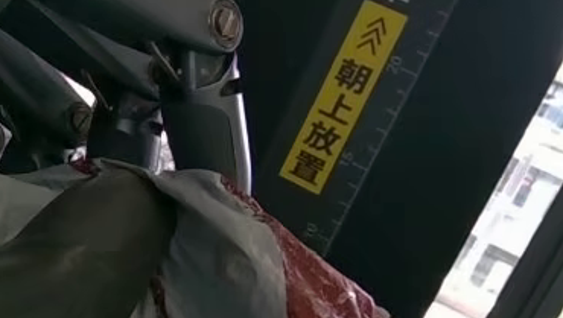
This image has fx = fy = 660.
1. Say the depth of pixel (370,263).
approx. 12.1 inches
2. Say the depth of pixel (438,136).
approx. 11.8 inches
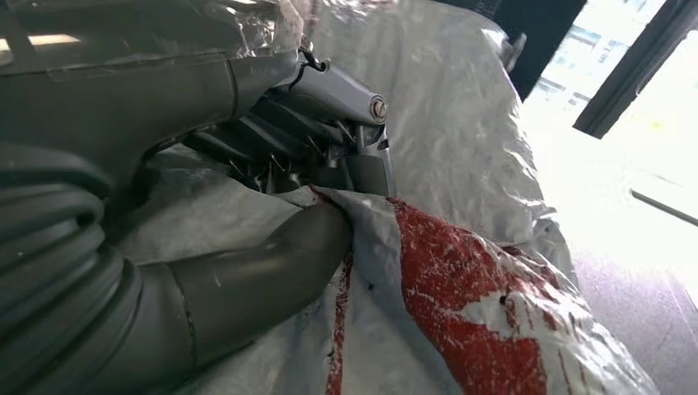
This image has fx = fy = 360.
3. Say the depth of pixel (549,44).
approx. 10.0 inches
